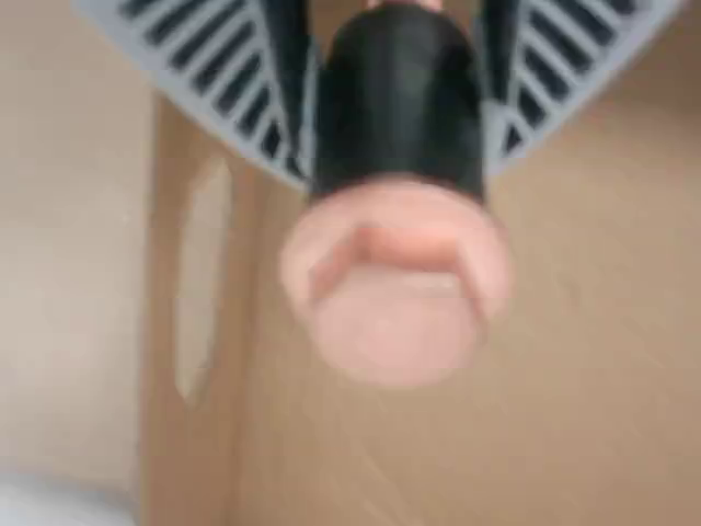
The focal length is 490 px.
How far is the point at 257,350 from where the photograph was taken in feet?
0.661

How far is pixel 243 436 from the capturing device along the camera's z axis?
197 mm

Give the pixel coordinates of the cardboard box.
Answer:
(592, 362)

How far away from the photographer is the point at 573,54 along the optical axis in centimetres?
8.8

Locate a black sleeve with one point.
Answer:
(397, 110)

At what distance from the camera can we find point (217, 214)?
0.752ft

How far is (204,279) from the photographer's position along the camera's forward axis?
0.219m

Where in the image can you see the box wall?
[197,329]

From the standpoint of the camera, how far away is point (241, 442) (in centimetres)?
19.6
